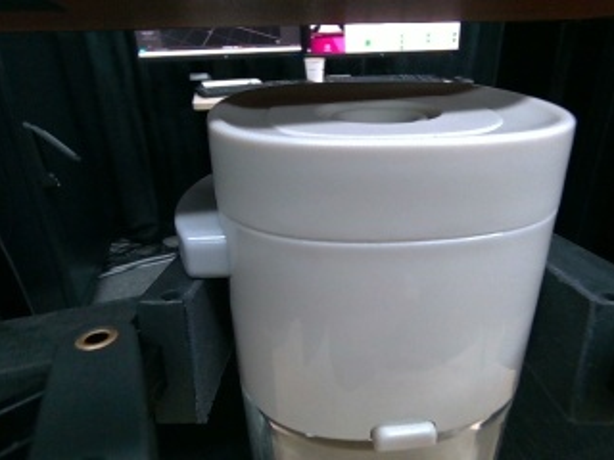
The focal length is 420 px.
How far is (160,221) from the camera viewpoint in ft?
6.851

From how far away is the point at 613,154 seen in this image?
114.6 cm

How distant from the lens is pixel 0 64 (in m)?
1.184

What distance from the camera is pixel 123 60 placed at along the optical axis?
1.774m

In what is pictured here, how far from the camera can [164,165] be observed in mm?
1980

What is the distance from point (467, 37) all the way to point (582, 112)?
90.9 centimetres

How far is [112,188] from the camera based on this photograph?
194.4cm

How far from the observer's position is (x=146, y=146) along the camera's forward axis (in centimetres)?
193.1

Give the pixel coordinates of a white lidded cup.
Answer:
[380, 259]

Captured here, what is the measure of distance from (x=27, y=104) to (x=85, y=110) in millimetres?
475

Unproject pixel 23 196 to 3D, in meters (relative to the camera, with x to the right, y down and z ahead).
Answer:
(-0.823, -0.098, 1.246)

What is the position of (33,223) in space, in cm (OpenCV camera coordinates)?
(-81.6, -2.0, 127.8)

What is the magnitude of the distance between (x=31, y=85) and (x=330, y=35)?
3.714ft

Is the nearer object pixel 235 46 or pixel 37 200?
pixel 37 200

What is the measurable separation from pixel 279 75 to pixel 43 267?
3.916ft

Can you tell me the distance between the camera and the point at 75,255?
59.69 inches

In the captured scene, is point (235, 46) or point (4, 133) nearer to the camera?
point (4, 133)
